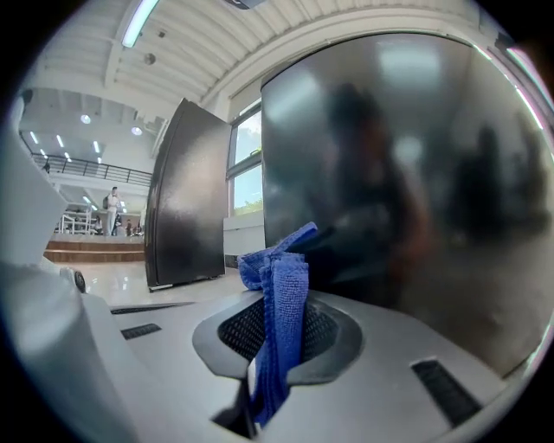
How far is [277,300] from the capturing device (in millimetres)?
79

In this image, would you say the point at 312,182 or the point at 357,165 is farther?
the point at 312,182

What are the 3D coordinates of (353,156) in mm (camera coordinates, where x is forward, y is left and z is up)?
(85, -55, 50)

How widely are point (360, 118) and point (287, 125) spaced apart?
2.84 inches

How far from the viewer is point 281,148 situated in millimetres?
123

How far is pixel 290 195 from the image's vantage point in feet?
0.382

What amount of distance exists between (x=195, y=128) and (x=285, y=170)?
2.831 feet

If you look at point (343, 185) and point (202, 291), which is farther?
point (202, 291)

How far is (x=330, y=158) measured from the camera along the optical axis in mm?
96

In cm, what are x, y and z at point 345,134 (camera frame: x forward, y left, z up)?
(8.8, -5.3, 7.1)

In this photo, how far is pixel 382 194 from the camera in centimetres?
7.5

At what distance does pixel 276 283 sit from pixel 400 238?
0.094m

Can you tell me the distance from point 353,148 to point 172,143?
2.673 feet

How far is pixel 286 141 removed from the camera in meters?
0.120

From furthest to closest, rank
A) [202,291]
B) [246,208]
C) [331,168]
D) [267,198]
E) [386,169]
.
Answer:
[246,208]
[202,291]
[267,198]
[331,168]
[386,169]

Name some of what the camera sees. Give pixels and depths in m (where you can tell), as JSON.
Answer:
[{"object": "black fridge", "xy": [408, 173]}, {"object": "blue cloth", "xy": [286, 277], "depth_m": 0.078}]

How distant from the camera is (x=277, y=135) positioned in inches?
5.02

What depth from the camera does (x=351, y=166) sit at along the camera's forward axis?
87mm
